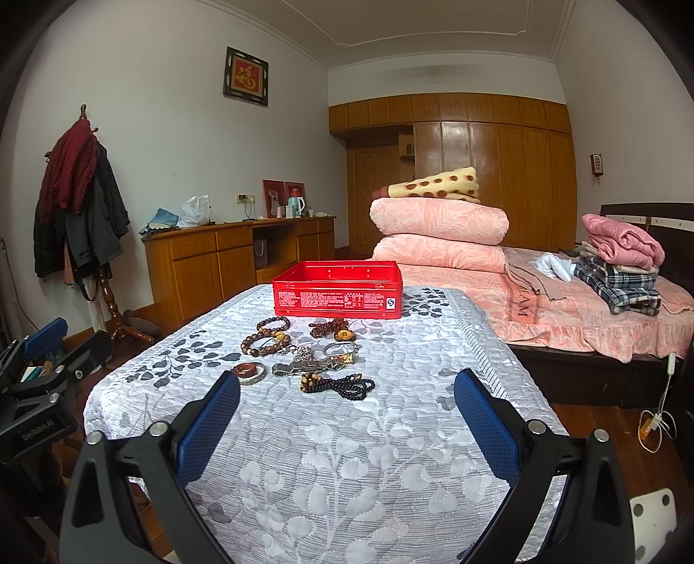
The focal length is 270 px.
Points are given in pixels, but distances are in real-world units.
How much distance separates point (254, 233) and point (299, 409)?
2.349 metres

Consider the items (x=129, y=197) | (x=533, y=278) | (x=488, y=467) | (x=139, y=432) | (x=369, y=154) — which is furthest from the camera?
(x=369, y=154)

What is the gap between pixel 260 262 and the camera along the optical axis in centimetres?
225.4

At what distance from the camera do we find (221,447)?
0.631 feet

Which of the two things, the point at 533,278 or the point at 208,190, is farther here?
the point at 208,190

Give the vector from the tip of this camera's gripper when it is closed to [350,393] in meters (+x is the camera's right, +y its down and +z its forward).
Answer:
(0.003, 0.069, 0.147)

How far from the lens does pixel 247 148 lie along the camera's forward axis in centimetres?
239.6

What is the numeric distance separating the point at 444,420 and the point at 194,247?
1.840 metres

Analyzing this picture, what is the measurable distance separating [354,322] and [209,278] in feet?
5.354

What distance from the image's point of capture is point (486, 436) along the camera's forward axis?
0.074m

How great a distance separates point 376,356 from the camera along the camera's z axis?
1.176 feet

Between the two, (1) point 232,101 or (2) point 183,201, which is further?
(1) point 232,101

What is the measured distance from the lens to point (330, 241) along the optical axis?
3268mm

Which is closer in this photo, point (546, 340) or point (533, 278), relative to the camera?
point (546, 340)

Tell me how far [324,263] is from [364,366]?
1.371 feet

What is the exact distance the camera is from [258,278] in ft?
7.216

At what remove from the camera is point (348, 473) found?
6.87 inches

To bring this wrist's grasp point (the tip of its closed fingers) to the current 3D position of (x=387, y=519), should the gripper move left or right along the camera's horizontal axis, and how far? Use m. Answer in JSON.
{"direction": "right", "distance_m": 0.027}

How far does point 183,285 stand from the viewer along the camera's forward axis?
1556 mm

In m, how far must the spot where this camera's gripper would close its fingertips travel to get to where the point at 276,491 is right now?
0.129

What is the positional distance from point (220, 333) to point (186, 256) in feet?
4.772

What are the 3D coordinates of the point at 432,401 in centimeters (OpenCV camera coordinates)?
(9.0, 11.2, 25.6)

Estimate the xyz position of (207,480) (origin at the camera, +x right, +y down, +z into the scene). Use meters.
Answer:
(-0.114, 0.151, 0.157)

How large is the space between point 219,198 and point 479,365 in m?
2.558

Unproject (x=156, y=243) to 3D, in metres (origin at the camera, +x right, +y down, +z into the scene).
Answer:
(-1.340, -0.368, 1.501)

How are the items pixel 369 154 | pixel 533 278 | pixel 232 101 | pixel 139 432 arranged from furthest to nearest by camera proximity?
1. pixel 369 154
2. pixel 232 101
3. pixel 533 278
4. pixel 139 432

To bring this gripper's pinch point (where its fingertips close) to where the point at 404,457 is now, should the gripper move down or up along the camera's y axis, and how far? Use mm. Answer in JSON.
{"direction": "down", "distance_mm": 96}
